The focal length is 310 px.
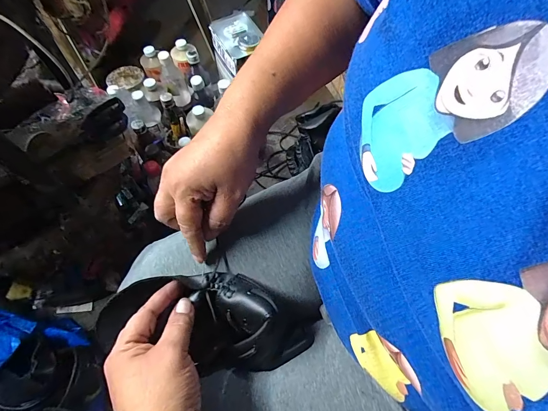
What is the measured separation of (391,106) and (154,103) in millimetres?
790

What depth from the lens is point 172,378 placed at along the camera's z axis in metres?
0.211

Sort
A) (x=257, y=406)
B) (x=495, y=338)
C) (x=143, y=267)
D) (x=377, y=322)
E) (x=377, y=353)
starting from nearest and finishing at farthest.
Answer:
(x=495, y=338), (x=377, y=322), (x=377, y=353), (x=257, y=406), (x=143, y=267)

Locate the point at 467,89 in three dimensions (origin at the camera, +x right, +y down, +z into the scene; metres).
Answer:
(0.081, -0.048, 0.130)

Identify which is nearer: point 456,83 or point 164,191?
point 456,83

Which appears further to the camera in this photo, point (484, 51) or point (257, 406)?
point (257, 406)

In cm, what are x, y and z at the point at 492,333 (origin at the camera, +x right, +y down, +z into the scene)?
(8.4, 4.9, 11.9)

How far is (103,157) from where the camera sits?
1.641ft

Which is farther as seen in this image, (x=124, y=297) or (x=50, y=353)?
(x=50, y=353)

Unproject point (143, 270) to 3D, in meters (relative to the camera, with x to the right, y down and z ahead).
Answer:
(-0.134, 0.066, 0.319)

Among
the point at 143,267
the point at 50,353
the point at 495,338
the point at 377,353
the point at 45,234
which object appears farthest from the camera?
the point at 50,353

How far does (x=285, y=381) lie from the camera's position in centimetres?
27.1

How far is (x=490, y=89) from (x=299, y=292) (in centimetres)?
24.4

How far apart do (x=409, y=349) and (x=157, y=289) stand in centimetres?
21.3

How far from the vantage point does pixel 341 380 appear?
265 millimetres

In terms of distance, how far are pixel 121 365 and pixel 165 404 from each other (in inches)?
1.90

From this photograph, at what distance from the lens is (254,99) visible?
0.869 feet

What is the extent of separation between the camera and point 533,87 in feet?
0.378

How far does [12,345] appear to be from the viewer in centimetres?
53.4

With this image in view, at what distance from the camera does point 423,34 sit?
13.9 centimetres

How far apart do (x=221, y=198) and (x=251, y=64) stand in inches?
4.84

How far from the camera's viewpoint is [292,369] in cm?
28.0

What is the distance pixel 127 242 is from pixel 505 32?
758mm
